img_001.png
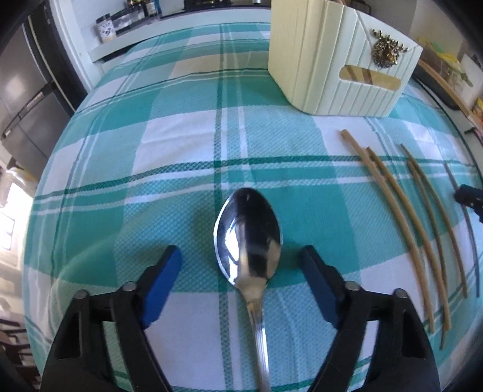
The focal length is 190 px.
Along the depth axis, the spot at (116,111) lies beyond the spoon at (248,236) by 8.8 cm.
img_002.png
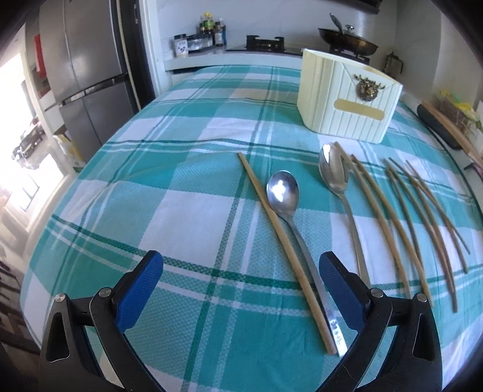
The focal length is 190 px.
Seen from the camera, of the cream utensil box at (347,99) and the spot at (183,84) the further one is the spot at (183,84).
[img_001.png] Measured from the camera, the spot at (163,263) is 8.9 cm away.
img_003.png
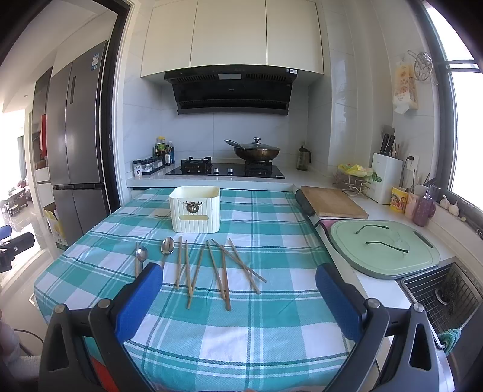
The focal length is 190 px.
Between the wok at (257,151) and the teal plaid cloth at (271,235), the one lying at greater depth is the wok.
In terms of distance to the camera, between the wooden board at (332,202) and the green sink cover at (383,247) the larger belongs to the wooden board.
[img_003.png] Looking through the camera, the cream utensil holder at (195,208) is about 57.1 cm away.
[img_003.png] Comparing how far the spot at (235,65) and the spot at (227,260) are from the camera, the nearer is the spot at (227,260).
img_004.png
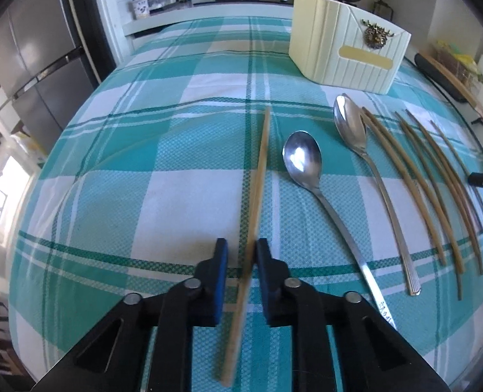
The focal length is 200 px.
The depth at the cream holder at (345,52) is 18.0 cm.
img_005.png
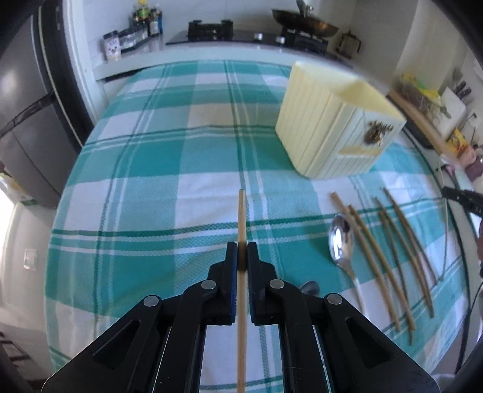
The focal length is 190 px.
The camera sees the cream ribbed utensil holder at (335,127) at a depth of 17.9 cm.
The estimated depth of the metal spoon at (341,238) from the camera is 19.2 cm.
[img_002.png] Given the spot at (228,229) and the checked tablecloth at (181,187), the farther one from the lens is the checked tablecloth at (181,187).
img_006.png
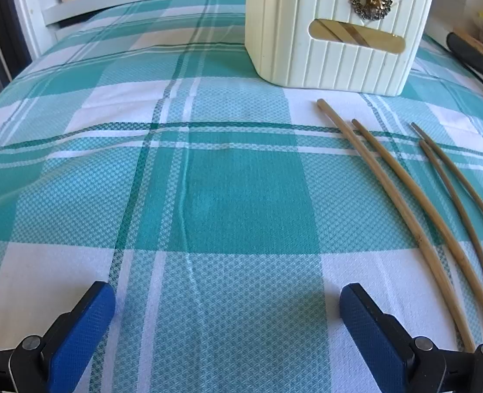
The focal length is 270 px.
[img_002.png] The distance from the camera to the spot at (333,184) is 19.3 cm.
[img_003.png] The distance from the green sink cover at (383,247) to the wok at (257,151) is 90.7 cm.
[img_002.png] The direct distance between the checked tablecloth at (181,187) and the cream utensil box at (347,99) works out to 26.1 cm.
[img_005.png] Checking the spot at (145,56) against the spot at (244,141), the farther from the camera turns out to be the spot at (145,56).
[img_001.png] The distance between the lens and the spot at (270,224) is 10.9 cm.
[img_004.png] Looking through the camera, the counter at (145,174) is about 15.8 cm away.
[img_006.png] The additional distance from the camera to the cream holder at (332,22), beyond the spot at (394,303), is 6.4 cm.
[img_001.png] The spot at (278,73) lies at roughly 18.8 cm from the camera.
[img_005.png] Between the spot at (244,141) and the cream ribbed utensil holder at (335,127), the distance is 14.2 cm.
